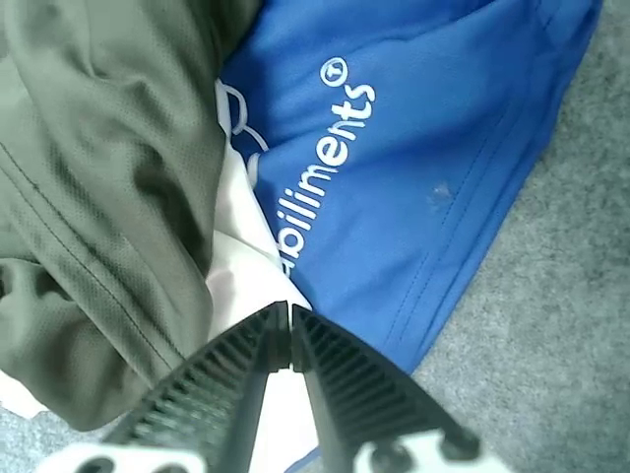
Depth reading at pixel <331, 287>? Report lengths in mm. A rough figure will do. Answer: Approximately 222 millimeters
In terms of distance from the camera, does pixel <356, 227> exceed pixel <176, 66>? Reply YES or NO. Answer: YES
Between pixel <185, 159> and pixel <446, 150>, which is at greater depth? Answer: Pixel <446, 150>
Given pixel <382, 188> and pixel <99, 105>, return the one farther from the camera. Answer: Pixel <382, 188>
